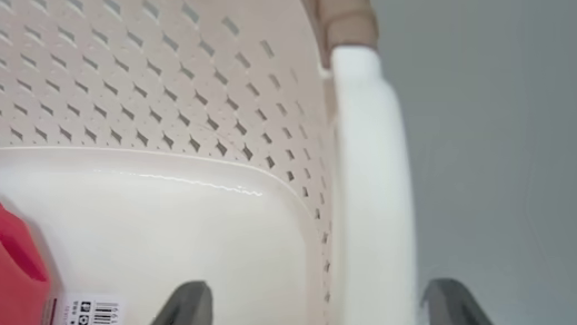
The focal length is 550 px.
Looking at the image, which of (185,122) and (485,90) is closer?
(185,122)

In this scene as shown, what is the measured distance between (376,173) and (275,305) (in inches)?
5.64

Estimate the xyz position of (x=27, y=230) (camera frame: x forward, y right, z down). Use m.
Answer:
(0.222, -0.107, 0.028)

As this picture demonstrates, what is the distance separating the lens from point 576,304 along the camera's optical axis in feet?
0.671

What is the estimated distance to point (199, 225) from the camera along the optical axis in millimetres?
227

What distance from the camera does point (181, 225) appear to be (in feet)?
0.748

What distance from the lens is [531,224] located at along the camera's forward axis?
220 mm

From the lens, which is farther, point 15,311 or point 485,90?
point 485,90

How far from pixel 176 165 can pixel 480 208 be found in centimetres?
12.7

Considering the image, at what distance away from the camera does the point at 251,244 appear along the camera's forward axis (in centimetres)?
22.3

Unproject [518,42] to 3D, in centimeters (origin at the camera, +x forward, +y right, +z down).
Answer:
(25.2, 10.2, -5.2)

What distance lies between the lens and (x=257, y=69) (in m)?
0.175

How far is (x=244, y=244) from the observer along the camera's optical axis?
0.224 meters

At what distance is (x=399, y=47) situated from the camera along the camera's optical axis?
26.1 cm

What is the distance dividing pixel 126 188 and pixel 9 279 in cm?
5.8

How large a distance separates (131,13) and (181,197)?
0.080 metres

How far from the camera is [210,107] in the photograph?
19.9 centimetres

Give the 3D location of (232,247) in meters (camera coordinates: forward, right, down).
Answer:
(0.224, -0.023, 0.035)

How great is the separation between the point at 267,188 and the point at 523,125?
112mm

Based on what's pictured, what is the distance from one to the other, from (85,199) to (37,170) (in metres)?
0.024
